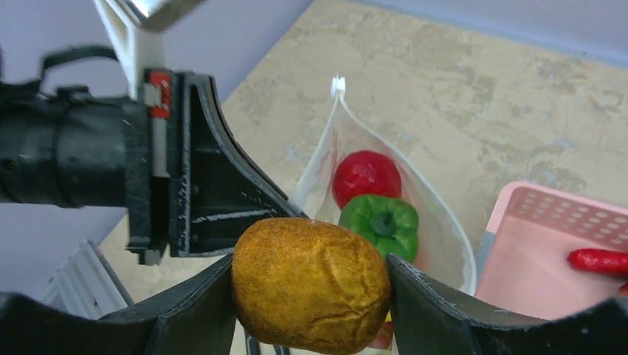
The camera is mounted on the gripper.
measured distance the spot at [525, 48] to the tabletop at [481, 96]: 11cm
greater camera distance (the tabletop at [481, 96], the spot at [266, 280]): the tabletop at [481, 96]
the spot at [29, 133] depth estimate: 15cm
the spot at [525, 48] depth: 49cm
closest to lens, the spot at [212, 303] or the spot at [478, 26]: the spot at [212, 303]
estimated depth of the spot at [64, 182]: 16cm
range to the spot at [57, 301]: 58cm
